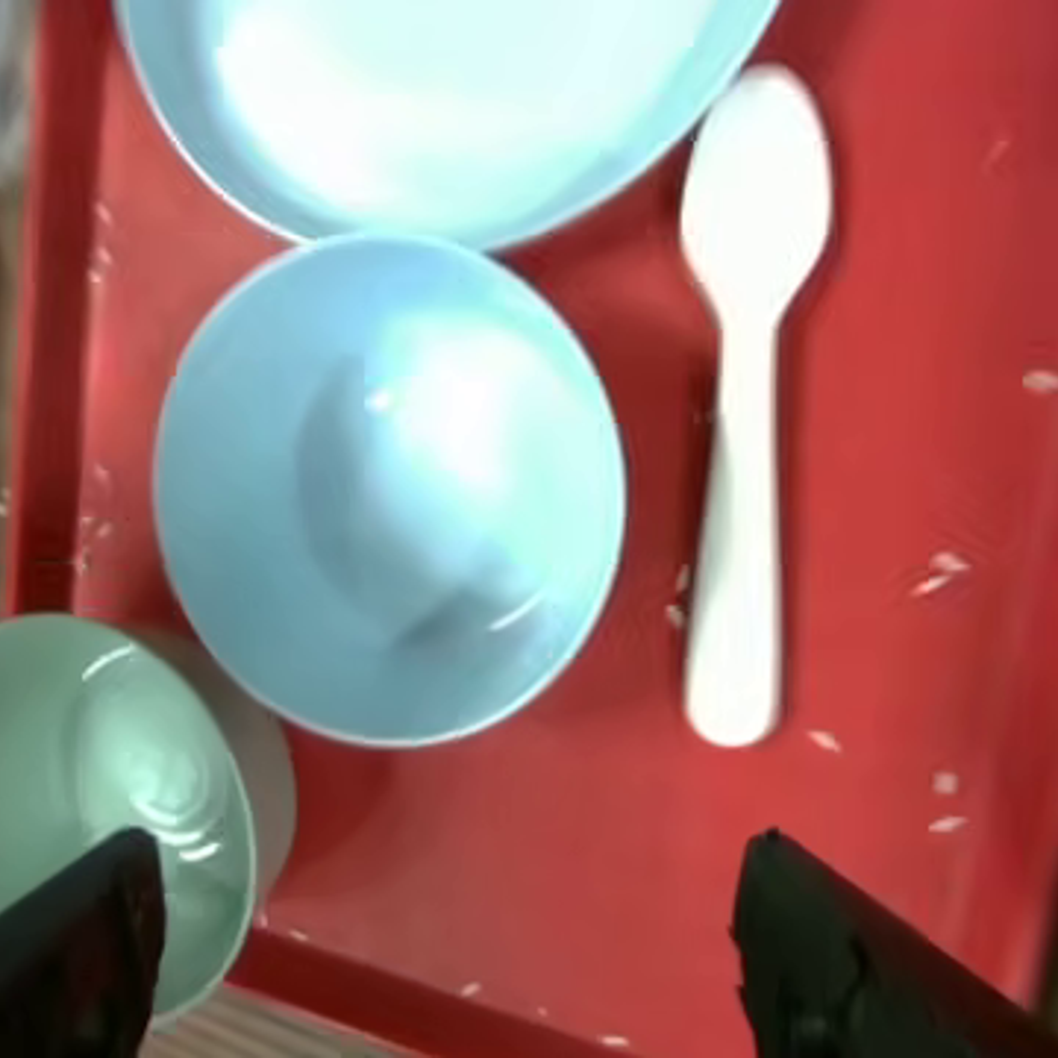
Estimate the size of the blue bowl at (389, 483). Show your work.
Physical span ≈ 11.8 cm
Opposite edges: (389, 236), (389, 745)
Span in pixels = 745 − 236 = 509 px
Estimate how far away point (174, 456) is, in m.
0.24
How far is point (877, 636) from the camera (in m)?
0.23
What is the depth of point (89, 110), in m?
0.29
